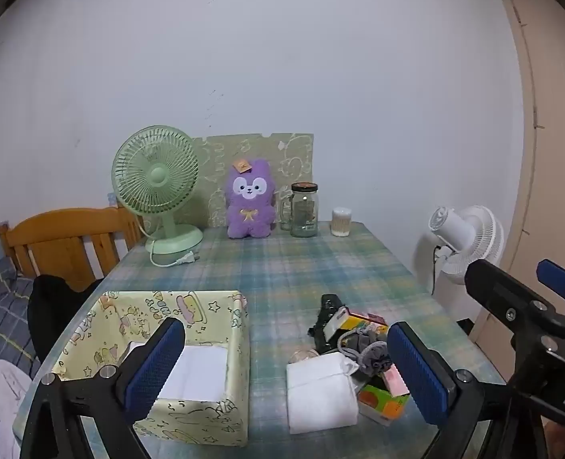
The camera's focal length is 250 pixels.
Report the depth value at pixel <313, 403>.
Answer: 199 mm
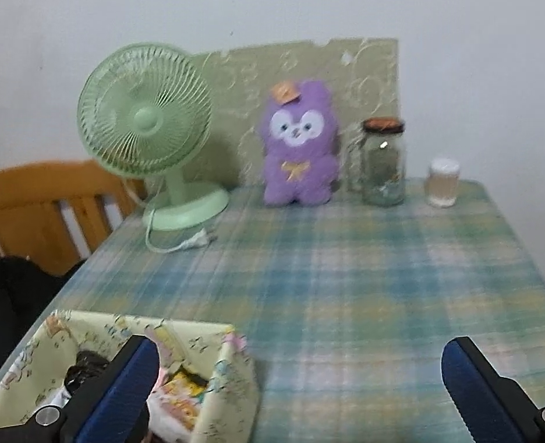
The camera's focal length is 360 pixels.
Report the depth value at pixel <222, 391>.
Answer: 217 mm
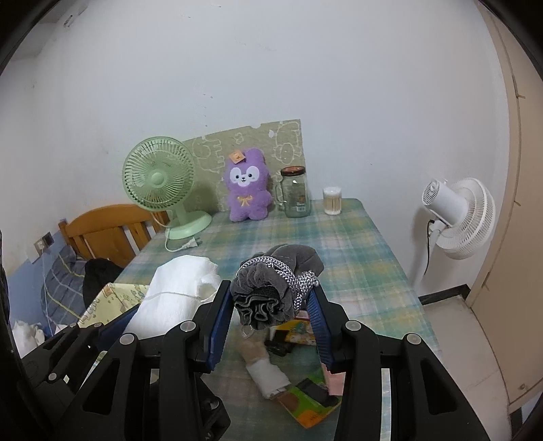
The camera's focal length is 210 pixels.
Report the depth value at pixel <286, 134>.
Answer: 608 mm
